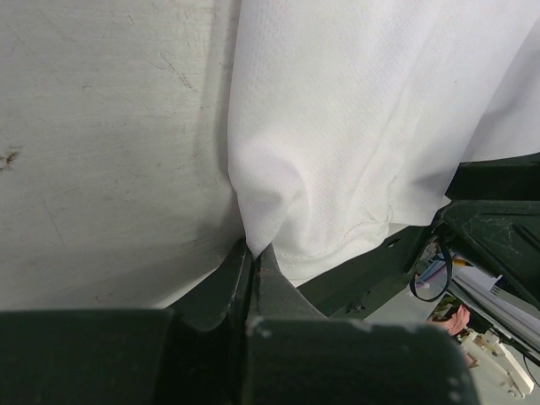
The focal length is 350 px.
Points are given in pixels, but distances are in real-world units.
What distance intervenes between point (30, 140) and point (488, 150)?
0.366 m

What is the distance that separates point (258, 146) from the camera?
0.118m

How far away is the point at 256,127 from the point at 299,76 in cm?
2.2

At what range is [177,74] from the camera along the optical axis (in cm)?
8.7

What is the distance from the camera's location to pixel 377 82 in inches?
5.64

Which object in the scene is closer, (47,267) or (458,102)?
(47,267)

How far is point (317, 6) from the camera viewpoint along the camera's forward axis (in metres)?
0.105

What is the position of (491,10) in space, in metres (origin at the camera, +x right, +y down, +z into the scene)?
(0.111, -0.096, 0.175)

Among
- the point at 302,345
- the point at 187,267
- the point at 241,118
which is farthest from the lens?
the point at 187,267

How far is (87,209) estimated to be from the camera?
0.091m

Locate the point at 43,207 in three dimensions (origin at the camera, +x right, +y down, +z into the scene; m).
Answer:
(-0.055, 0.001, 0.083)

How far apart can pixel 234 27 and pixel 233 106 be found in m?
0.022

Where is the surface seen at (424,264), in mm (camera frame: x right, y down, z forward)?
(183, 73, 412)

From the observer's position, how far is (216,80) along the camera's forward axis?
9.5 cm

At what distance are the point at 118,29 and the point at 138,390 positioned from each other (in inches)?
2.79

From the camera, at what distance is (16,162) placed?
74 mm

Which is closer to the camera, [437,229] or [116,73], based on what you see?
[116,73]

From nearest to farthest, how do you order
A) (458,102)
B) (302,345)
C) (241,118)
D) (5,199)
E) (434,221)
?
(302,345)
(5,199)
(241,118)
(458,102)
(434,221)

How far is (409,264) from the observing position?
0.361 meters

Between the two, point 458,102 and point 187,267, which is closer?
point 187,267

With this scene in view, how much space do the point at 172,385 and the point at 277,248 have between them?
0.119 m

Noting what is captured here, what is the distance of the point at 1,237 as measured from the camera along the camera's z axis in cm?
8.1

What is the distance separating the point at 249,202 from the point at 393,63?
0.082m
